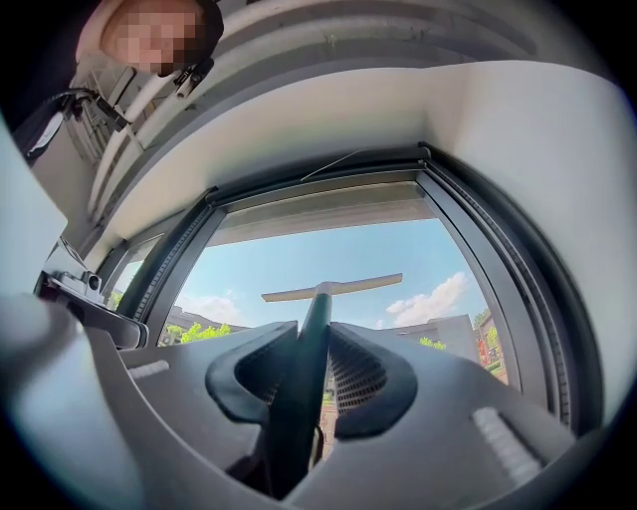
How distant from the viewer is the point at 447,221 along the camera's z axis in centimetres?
31.2

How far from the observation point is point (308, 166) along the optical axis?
434 mm

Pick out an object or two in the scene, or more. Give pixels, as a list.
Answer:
- squeegee (318, 300)

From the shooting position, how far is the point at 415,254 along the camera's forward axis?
345mm

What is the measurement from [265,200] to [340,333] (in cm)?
52.6

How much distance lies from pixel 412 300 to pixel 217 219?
684 mm

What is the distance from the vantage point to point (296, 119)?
382 millimetres

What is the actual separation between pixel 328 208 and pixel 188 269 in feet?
1.68

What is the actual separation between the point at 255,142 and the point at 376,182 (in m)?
0.44

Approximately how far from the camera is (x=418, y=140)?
15.49 inches

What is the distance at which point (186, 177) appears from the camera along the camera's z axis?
1.706 ft

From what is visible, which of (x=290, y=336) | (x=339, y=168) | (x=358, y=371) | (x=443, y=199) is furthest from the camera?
(x=339, y=168)

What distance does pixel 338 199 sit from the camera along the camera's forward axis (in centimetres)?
52.3

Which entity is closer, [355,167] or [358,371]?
[358,371]

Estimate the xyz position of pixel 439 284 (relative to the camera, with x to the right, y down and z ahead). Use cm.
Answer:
(26.9, 6.9, 28.1)

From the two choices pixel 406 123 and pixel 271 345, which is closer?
pixel 271 345

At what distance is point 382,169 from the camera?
38.5 cm

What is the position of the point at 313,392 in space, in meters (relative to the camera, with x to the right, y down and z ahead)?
(-0.003, 0.075, 0.064)
